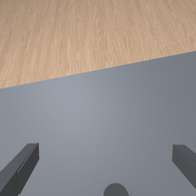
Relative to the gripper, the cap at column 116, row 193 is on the right.
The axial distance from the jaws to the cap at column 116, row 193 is 4.1 centimeters.
